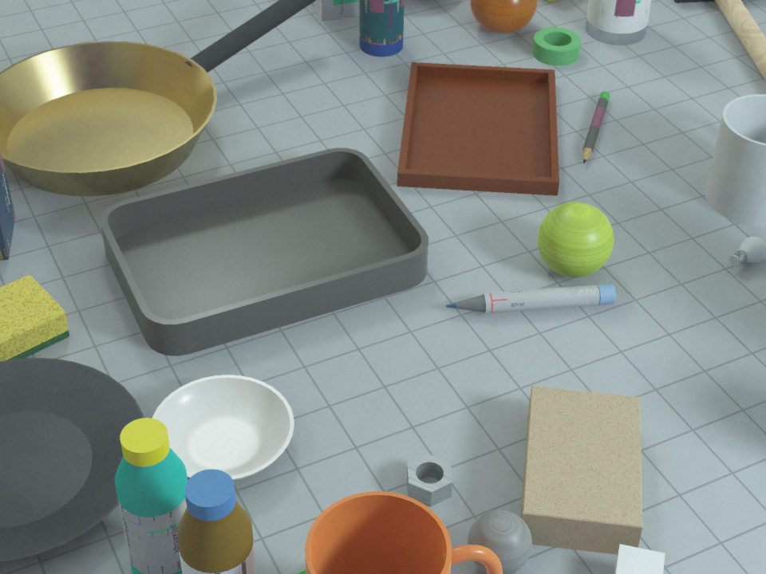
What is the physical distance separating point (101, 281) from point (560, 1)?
698mm

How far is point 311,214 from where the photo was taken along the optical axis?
3.886 ft

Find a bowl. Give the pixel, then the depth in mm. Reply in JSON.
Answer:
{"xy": [227, 425], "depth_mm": 979}

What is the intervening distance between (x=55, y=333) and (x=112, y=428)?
0.124 meters

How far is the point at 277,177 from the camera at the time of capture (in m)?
1.196

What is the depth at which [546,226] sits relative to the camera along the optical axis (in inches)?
43.13

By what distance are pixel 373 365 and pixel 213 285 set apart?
170 mm

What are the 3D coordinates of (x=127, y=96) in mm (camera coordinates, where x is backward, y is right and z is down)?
(-1335, -271, -202)

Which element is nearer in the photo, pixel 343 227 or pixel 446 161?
pixel 343 227

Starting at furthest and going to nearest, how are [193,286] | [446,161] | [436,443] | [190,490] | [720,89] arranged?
1. [720,89]
2. [446,161]
3. [193,286]
4. [436,443]
5. [190,490]

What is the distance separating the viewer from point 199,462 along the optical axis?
3.116ft

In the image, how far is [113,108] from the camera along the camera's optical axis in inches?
51.87

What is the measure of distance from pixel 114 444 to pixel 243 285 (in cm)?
21.2

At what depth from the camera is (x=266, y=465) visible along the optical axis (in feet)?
3.035

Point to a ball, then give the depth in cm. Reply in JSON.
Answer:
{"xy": [575, 239], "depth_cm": 107.9}

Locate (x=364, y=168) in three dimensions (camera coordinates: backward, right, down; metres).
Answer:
(-1.200, -0.018, -0.113)

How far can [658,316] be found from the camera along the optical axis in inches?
42.80

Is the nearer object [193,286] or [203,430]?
[203,430]

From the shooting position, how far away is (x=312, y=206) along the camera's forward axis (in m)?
1.195
